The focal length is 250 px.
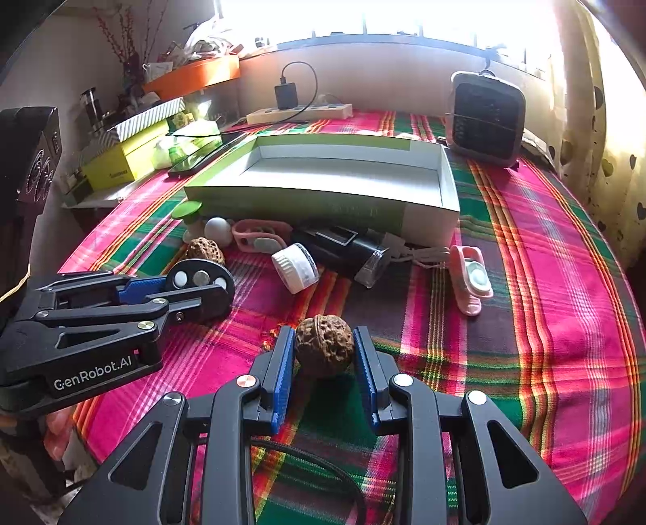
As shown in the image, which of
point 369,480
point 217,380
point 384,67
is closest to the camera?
point 369,480

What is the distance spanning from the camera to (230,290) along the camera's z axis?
15.0 centimetres

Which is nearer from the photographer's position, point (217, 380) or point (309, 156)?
point (217, 380)

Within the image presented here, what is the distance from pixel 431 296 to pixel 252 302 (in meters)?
0.11

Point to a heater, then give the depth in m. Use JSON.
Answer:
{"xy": [487, 117], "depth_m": 0.230}

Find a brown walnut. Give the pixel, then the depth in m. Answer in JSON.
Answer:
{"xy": [325, 349], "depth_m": 0.104}

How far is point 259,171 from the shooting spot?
28.8 cm

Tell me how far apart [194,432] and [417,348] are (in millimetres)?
112

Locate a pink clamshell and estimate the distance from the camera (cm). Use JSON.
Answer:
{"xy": [466, 282], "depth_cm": 12.6}

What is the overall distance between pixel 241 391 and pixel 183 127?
746 mm

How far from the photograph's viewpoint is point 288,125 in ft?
1.50

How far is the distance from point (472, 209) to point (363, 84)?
51.2cm

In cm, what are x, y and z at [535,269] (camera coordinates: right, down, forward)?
(17.3, -0.1, 14.6)

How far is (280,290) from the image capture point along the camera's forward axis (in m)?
0.16

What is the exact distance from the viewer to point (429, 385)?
0.353 ft

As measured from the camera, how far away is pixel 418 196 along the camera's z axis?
0.22 m

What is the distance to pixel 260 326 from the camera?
0.14 meters

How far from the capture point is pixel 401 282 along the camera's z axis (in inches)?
6.10

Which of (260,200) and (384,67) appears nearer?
(260,200)

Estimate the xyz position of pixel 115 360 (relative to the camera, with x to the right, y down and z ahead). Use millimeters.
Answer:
(-69, 30, 58)
